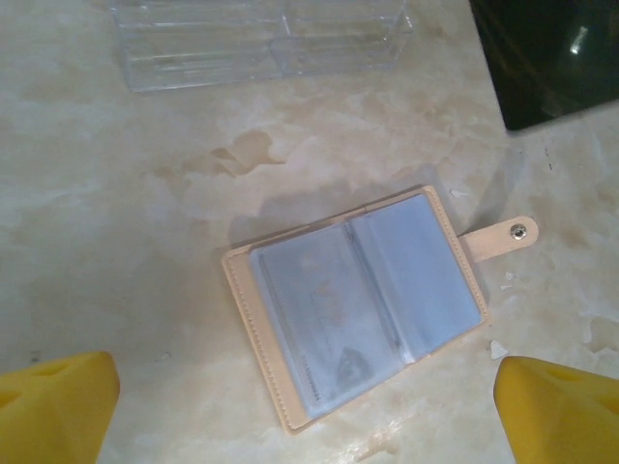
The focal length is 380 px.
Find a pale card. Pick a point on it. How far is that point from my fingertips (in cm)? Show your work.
Where the fingertips would meet: at (306, 374), depth: about 9.4 cm
Pale card: at (314, 310), depth: about 21.7 cm
Forward = object depth - fingertip depth = 21.7 - 9.4 = 12.3 cm
Right of the fingertips: about 0.6 cm
Down from the fingertips: about 0.9 cm
Total distance = sqrt(forward^2 + right^2 + down^2) = sqrt(12.3^2 + 0.6^2 + 0.9^2) = 12.3 cm
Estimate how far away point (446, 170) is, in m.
0.291
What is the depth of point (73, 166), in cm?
20.4
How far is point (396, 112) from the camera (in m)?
0.290
